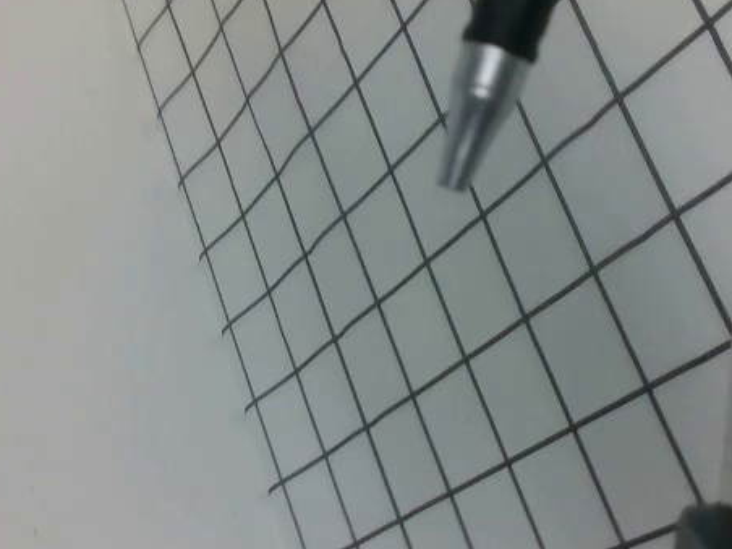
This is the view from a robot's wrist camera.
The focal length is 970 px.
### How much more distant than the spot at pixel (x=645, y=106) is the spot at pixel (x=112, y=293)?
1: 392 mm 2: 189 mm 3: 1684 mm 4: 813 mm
2

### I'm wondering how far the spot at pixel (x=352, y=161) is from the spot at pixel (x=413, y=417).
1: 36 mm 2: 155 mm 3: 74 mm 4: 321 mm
2

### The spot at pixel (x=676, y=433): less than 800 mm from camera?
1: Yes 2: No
1

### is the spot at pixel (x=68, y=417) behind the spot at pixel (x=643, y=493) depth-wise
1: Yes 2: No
1

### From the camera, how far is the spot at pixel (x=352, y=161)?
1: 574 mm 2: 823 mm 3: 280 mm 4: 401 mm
1

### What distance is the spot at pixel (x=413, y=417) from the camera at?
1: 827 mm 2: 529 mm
2

